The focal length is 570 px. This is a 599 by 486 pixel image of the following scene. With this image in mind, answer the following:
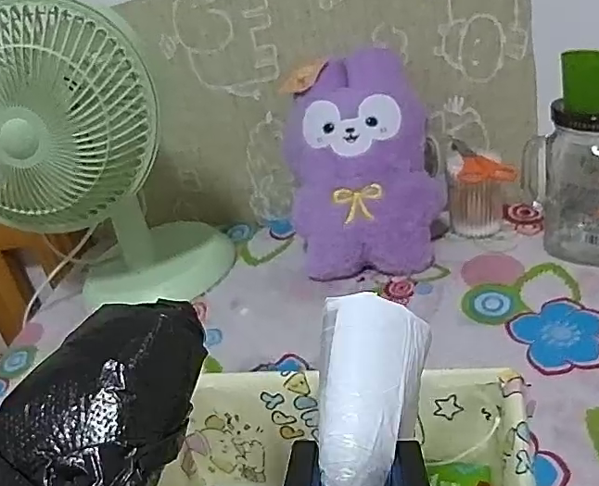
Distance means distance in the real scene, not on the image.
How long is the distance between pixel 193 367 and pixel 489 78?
1.666 ft

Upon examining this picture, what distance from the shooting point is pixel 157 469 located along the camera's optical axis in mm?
120

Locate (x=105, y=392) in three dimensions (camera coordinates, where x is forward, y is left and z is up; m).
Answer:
(0.119, 0.044, -0.032)

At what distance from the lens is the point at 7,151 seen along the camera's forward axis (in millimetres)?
411

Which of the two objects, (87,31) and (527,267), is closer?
(87,31)

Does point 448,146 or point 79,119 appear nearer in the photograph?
point 79,119

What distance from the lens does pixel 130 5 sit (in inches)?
22.66

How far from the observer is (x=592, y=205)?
0.44 meters

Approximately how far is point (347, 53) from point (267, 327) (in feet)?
0.95

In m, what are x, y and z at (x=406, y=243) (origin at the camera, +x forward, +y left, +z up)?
(0.496, -0.094, 0.001)

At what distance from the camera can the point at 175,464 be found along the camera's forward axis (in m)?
0.29

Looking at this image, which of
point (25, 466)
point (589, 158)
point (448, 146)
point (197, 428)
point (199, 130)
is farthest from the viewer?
point (199, 130)

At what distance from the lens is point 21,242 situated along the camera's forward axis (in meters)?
0.71

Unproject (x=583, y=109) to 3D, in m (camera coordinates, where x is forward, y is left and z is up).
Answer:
(0.416, -0.227, 0.115)

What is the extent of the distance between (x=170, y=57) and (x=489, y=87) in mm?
341

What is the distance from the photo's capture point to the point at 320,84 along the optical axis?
53.8 centimetres

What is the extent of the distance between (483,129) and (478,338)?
0.26 meters

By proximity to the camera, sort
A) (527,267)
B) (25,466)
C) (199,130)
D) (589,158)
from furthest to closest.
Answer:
(199,130) > (527,267) > (589,158) > (25,466)

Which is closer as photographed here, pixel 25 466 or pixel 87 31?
pixel 25 466

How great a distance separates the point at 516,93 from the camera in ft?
1.80

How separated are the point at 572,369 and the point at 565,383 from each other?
0.02m

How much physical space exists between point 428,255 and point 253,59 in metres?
0.28

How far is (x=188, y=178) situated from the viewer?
0.67 metres
